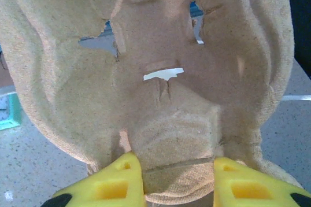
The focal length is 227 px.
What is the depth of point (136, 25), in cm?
12.1
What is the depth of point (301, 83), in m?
0.554
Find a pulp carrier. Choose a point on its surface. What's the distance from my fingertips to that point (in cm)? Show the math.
Where the fingertips would meet: at (180, 168), depth ≈ 9.3 cm
Pulp carrier: at (233, 31), depth ≈ 9.1 cm
Forward = object depth − fingertip depth = 9.1 − 9.3 = -0.2 cm
Right of the fingertips ≈ 2.2 cm
Down from the fingertips ≈ -5.6 cm
Total distance = √(forward² + right² + down²) = √((-0.2)² + 2.2² + (-5.6)²) = 6.0 cm
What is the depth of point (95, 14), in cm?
10.8
